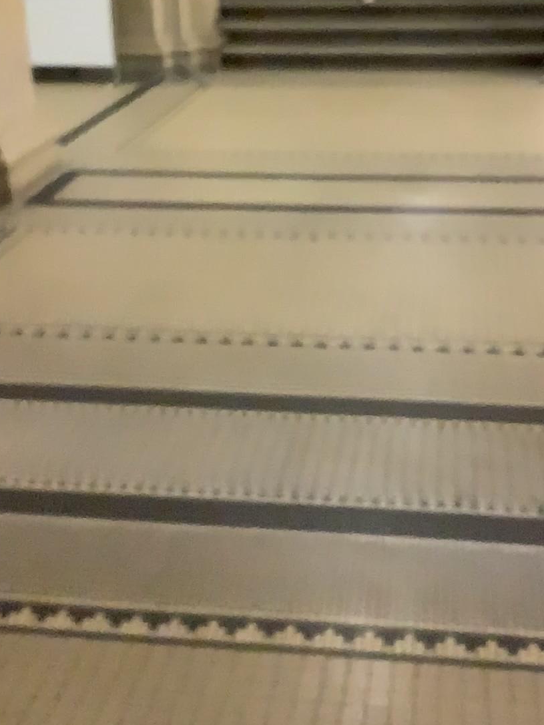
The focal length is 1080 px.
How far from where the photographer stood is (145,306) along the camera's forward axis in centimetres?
389

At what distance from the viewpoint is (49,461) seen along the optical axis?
290 centimetres

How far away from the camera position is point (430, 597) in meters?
2.31

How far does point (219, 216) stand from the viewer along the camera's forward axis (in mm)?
4849

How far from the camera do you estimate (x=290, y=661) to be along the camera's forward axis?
2144mm

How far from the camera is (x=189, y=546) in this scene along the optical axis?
2507 millimetres

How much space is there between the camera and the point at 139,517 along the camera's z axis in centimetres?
263

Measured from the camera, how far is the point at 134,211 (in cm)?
494

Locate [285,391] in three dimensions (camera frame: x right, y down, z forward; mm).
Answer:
(39, 85, 3247)

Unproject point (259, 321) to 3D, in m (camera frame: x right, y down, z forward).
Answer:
(-0.04, -0.14, 3.74)

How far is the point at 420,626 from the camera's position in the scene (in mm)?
2222

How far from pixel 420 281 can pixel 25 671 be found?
2.34 metres

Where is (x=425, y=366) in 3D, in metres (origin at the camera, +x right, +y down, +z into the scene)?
(0.48, 0.01, 3.37)
